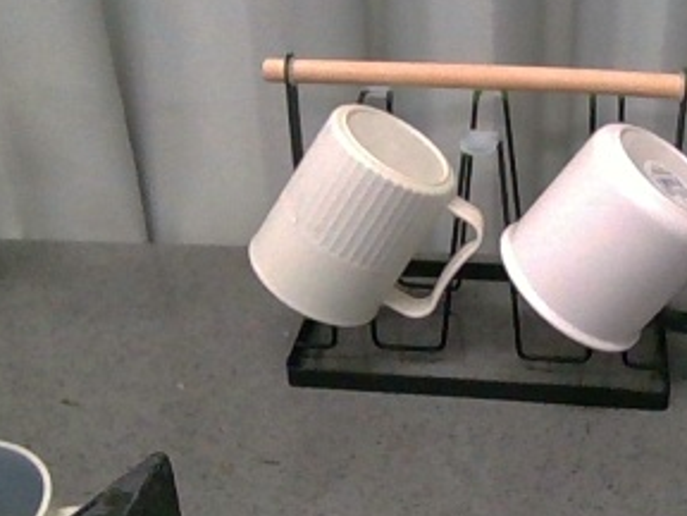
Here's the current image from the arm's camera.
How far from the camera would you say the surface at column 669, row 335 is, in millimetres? 596
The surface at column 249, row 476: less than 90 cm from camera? Yes
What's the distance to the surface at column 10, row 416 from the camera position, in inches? 22.7
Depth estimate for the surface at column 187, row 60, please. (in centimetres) 67.7
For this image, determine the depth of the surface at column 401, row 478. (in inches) 19.8
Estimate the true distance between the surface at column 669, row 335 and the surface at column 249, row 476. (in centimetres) 28.0
